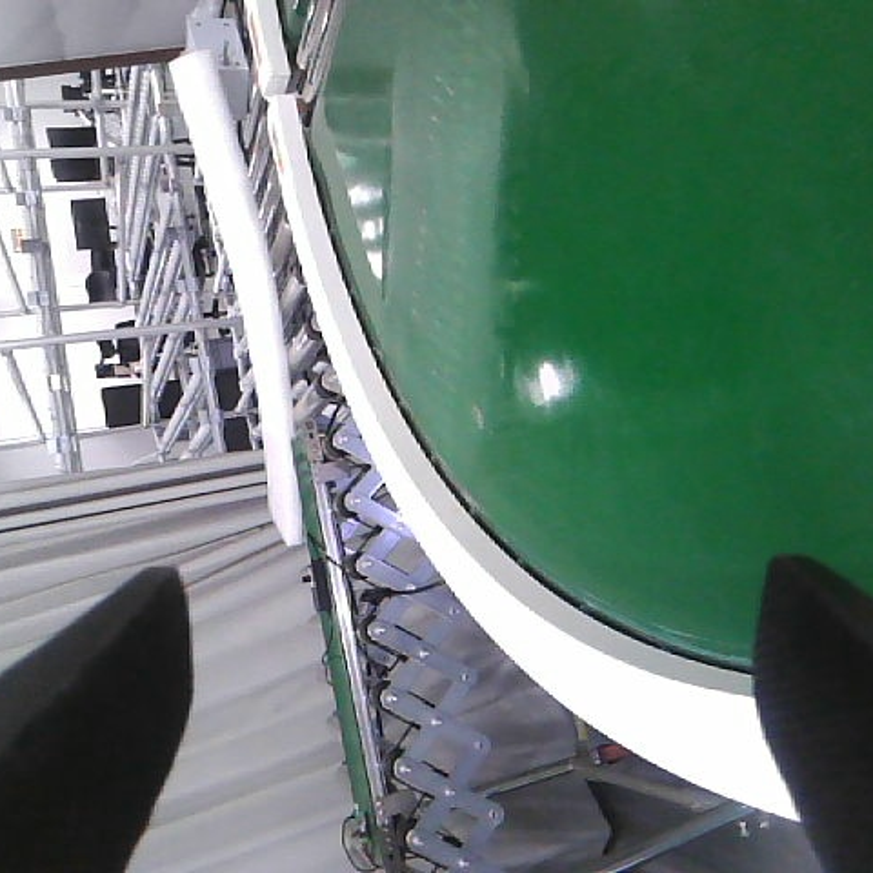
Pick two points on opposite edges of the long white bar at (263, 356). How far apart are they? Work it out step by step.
Physical span: about 91.6 cm
Edges: (194, 49), (301, 524)
Span in the image = sqrt((301 - 194)^2 + (524 - 49)^2) = 487 px
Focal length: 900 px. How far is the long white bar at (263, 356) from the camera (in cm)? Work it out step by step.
Depth = focal length * physical span / span in the image = 900 * 91.6 / 487 = 169.3 cm
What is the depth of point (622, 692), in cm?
59.6
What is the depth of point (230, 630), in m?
2.059
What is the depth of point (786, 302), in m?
0.444
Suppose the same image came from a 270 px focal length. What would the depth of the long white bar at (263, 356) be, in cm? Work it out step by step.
Depth = focal length * physical span / span in the image = 270 * 91.6 / 487 = 50.8 cm
